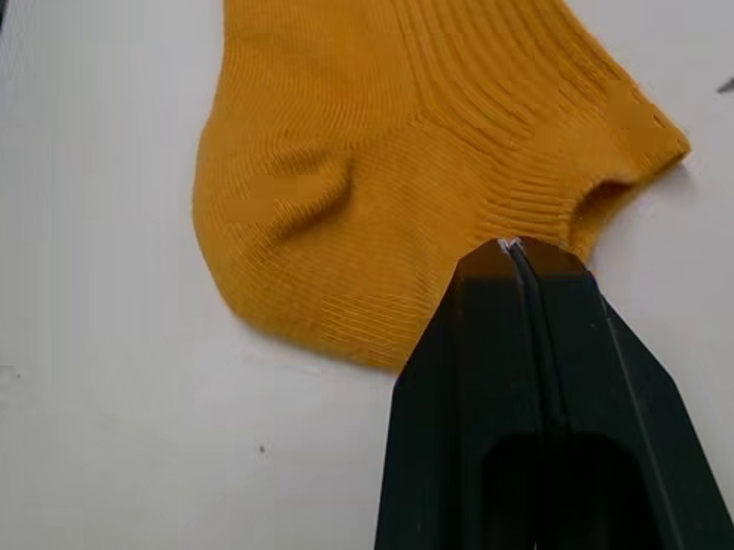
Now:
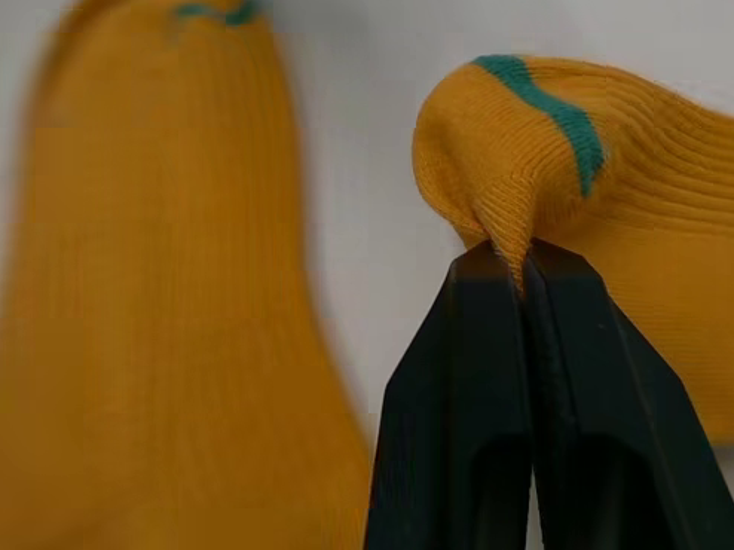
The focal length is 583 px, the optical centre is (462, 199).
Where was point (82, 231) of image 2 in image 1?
out of view
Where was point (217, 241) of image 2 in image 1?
out of view
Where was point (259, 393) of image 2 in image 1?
[514, 42]
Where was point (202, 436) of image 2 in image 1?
[471, 67]
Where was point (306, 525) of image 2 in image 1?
[588, 135]
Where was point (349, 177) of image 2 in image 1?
out of view
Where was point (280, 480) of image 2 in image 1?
[553, 104]
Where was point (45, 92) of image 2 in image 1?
out of view
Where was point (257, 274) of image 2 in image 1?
out of view
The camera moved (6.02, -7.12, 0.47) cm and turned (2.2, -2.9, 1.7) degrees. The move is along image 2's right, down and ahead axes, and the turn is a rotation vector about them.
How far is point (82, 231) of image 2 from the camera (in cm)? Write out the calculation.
In image 1: out of view, so can't triangulate
Depth ≈ 14.5 cm
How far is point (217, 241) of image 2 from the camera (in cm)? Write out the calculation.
In image 1: out of view, so can't triangulate
Depth ≈ 14.2 cm
